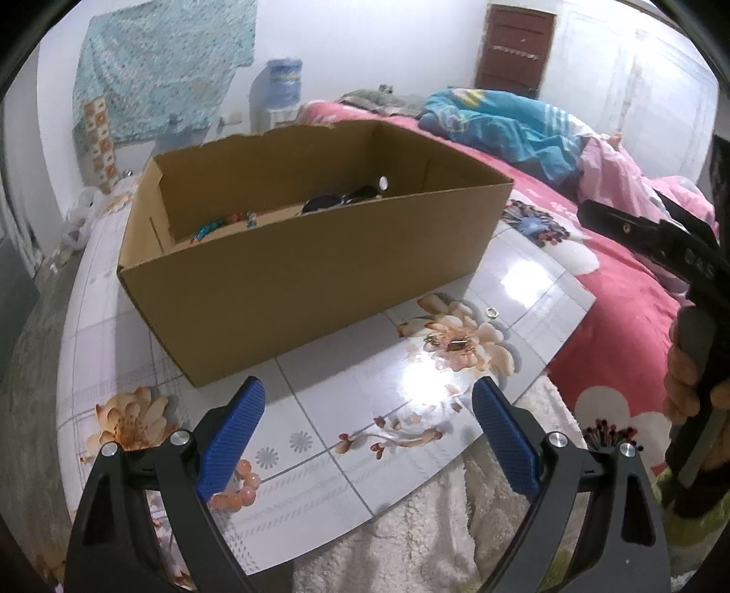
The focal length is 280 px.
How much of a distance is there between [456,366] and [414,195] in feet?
0.434

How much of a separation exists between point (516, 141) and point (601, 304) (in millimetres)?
495

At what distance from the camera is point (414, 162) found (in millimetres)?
303

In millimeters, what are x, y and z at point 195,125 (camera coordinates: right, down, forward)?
(-1151, -1236, 1336)

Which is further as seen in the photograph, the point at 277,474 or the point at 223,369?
the point at 223,369

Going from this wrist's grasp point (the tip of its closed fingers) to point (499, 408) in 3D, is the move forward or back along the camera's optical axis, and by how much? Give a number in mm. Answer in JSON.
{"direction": "back", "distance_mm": 44}

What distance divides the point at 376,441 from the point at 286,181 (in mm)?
305

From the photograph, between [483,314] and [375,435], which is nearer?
[375,435]

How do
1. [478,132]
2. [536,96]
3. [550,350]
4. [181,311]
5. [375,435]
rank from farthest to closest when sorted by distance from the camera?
[536,96] → [478,132] → [550,350] → [375,435] → [181,311]

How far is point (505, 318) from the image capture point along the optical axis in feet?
0.826

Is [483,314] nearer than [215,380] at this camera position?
No

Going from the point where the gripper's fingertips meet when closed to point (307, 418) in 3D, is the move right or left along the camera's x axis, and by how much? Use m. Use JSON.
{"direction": "left", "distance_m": 0.038}

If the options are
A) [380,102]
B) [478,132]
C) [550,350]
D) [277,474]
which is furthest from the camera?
[380,102]

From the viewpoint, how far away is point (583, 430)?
297 millimetres

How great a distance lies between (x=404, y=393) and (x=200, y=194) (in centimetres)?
29.4

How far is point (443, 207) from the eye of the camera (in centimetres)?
17.8

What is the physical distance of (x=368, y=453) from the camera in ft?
0.526

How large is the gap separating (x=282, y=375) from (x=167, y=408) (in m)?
0.093

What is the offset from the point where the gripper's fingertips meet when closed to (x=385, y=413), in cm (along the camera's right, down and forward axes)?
(1.4, 3.6, 5.0)

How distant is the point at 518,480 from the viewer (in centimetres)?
6.3

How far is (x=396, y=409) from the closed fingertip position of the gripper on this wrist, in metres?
0.066

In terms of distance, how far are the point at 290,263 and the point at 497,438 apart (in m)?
0.125

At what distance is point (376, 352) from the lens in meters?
0.212

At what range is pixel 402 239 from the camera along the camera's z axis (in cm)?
18.0

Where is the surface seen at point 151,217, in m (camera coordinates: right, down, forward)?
(-0.170, -0.071, 0.166)

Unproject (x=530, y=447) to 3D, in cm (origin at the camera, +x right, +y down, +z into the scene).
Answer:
(4.9, 4.1, 6.5)

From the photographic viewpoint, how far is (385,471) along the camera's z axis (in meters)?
0.153
